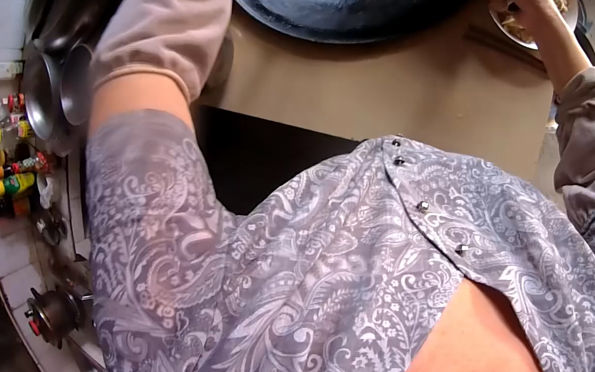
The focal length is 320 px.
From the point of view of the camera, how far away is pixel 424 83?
1.491ft

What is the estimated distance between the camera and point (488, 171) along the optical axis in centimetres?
26.0

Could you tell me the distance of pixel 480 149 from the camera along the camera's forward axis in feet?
1.512

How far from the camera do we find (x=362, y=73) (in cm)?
48.2

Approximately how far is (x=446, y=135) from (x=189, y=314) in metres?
0.466

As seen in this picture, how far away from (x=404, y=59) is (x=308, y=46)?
167 mm

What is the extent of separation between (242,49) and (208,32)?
1.085 feet

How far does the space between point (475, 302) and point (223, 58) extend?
1.672ft

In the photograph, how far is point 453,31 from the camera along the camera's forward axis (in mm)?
424

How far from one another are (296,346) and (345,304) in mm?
40

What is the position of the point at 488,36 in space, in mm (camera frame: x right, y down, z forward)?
(310, -246, 409)

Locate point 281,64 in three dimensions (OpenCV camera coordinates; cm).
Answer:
(-3.2, -21.1, 52.5)

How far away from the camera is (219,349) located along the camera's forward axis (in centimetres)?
13.2

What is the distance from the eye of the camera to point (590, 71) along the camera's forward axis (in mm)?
207

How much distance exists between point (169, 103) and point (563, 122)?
402mm

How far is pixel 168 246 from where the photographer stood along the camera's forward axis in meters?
0.157

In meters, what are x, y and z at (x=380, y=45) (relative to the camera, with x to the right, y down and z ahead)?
(0.132, -0.229, 0.466)

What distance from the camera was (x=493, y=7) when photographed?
0.311 m
